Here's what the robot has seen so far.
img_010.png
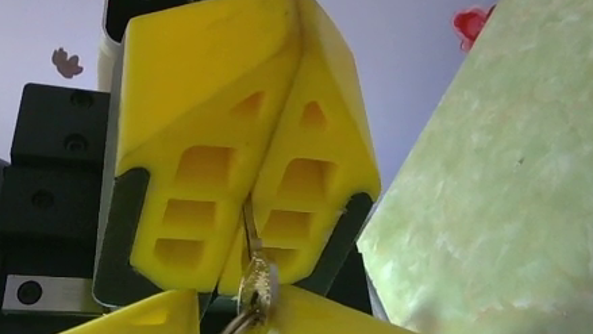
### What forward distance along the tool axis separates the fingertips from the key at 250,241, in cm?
Around 0.8 centimetres

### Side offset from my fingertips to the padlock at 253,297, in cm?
Right by 0.4 centimetres

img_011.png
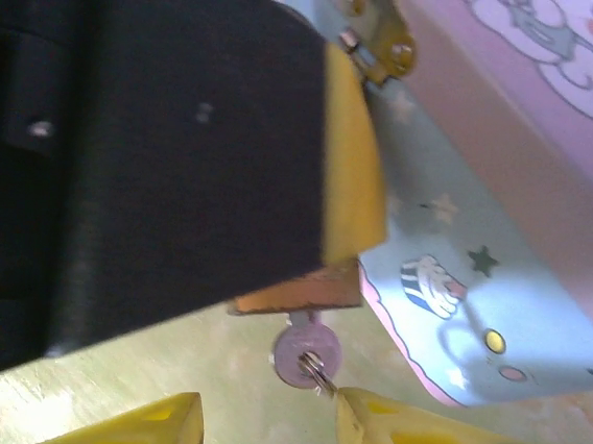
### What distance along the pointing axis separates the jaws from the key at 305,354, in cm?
Around 1.0 centimetres

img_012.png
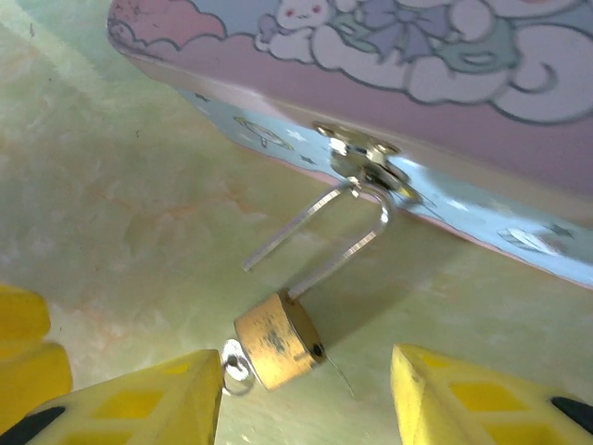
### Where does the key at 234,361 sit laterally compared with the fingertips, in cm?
Left by 2.9 centimetres

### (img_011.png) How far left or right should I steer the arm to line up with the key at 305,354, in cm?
Right by 0.9 centimetres

